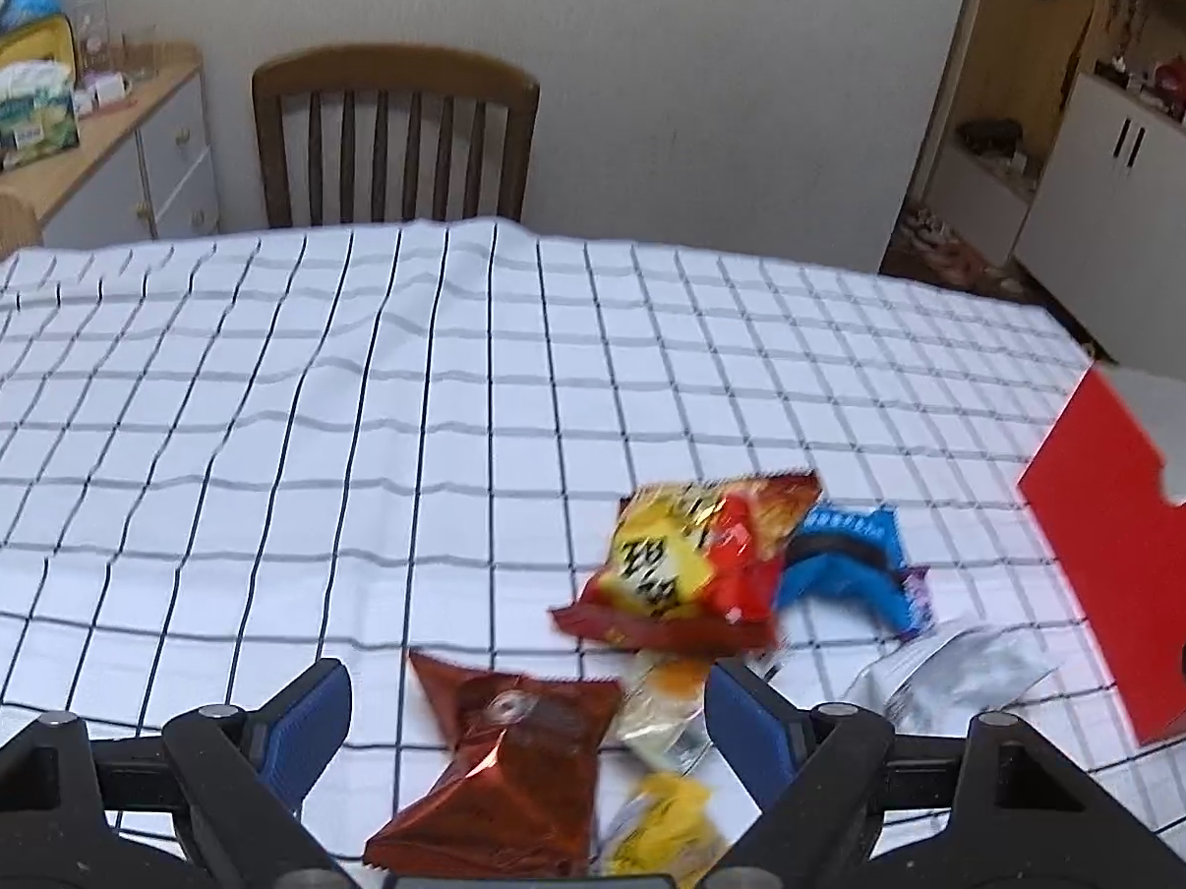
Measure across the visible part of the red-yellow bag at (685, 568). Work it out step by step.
True size: about 6.8 cm
Edge pixels: (685, 484), (685, 652)
Size in pixels = 652 - 484 = 168 px
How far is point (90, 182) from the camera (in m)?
0.60
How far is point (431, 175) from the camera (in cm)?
106.1
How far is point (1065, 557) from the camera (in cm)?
36.2
